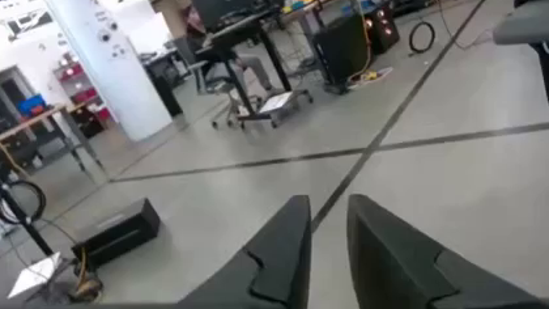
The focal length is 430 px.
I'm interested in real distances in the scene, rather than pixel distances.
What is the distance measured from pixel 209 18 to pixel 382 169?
2.206 metres

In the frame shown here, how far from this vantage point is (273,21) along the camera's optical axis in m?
3.962

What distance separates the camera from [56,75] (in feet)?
18.098

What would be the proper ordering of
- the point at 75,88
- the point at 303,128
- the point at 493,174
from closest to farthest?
the point at 493,174 < the point at 303,128 < the point at 75,88

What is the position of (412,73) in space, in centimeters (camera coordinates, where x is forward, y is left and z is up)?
(369.5, -122.4, 71.1)

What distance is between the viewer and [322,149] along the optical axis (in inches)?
120.44

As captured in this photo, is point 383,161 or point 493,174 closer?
point 493,174

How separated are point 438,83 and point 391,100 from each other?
0.380 metres

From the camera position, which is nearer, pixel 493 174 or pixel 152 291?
pixel 493 174

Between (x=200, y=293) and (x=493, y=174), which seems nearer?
(x=200, y=293)

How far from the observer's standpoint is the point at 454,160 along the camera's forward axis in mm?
2138

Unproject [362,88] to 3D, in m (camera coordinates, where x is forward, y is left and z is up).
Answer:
(3.941, -0.830, 0.618)

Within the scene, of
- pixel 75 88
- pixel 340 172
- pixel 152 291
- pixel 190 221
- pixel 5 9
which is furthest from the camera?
pixel 75 88

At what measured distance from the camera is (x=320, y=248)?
79.69 inches

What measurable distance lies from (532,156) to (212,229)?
6.019 ft

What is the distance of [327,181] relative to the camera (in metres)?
2.586

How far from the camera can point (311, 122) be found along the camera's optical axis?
145.82 inches

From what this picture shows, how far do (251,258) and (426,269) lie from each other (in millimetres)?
28

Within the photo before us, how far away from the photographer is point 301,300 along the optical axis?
7.3 cm

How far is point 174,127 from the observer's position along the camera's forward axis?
554.3 cm

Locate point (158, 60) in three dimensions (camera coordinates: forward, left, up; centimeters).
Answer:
(561.0, 150.0, 121.8)

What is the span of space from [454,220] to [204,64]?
2.806 metres

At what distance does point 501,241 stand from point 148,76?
15.762ft
